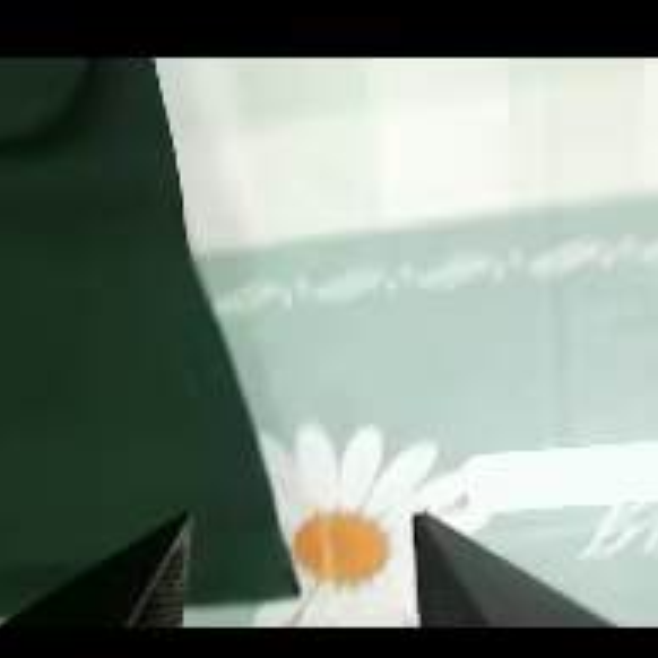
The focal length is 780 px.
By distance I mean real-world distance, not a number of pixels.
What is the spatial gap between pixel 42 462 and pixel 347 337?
0.456ft

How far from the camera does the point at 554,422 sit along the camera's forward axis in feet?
1.007

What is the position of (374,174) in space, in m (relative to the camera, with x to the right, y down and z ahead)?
(0.015, -0.051, 0.264)

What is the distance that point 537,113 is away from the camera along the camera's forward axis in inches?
10.11

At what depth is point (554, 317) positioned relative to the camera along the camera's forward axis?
0.942 feet

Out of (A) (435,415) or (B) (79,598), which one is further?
(A) (435,415)

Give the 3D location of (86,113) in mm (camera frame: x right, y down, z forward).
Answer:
(-78, -69, 253)

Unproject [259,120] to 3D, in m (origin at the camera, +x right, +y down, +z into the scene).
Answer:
(-0.023, -0.067, 0.256)

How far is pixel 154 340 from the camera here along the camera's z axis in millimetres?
291

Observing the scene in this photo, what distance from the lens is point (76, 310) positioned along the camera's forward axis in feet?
0.936

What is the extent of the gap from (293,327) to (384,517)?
0.320 feet

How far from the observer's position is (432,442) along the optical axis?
0.312 m

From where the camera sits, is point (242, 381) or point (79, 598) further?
point (242, 381)

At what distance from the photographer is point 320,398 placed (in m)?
0.303

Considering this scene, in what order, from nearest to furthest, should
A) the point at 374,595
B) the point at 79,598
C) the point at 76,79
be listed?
1. the point at 79,598
2. the point at 76,79
3. the point at 374,595

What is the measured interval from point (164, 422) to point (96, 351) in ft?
0.129

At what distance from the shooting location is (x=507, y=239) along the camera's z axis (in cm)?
27.5

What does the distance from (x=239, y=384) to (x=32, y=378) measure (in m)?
0.081

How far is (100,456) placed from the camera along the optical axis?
0.314m

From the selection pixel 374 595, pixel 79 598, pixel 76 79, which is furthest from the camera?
pixel 374 595

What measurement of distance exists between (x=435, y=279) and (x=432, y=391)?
0.152ft

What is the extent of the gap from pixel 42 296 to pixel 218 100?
0.319ft
